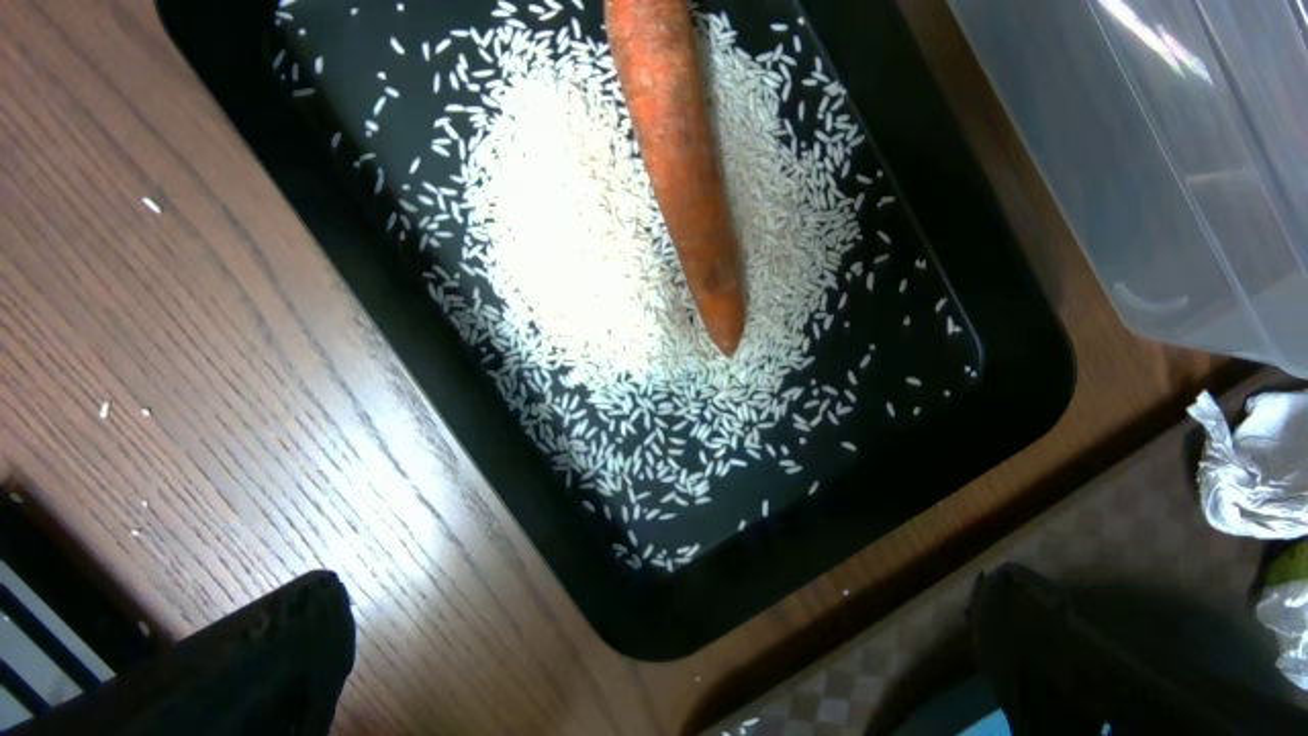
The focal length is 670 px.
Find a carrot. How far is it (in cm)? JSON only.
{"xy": [650, 33], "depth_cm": 20.4}
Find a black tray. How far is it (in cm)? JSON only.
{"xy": [657, 614], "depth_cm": 25.1}
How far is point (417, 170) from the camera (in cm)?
23.2
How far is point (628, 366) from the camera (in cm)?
24.9
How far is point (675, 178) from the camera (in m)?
0.220
